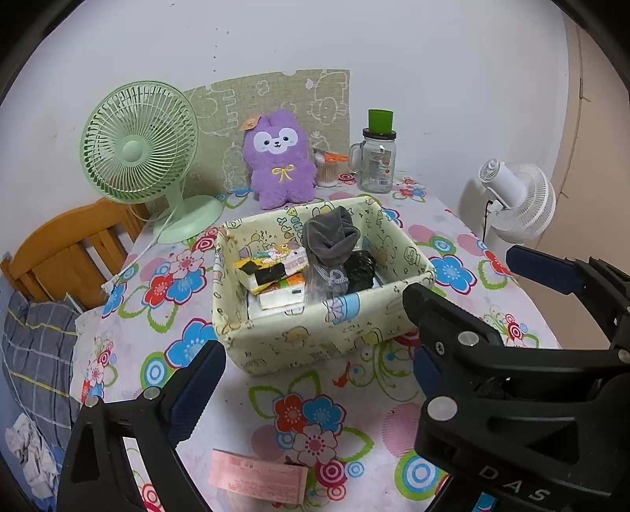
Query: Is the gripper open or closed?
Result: It is open.
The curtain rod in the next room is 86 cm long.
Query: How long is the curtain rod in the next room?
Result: 86 cm
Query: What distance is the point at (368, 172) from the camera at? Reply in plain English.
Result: The z-distance from the camera to the point at (368, 172) is 48.0 centimeters.
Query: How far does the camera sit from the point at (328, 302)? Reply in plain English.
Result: From the lens, the point at (328, 302) is about 18.0 centimeters away.
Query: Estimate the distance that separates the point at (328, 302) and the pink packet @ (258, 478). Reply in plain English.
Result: The point at (328, 302) and the pink packet @ (258, 478) are 17.3 centimeters apart.
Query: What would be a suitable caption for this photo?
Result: A robot gripper reaches over a flowery tablecloth with fans and a fabric basket.
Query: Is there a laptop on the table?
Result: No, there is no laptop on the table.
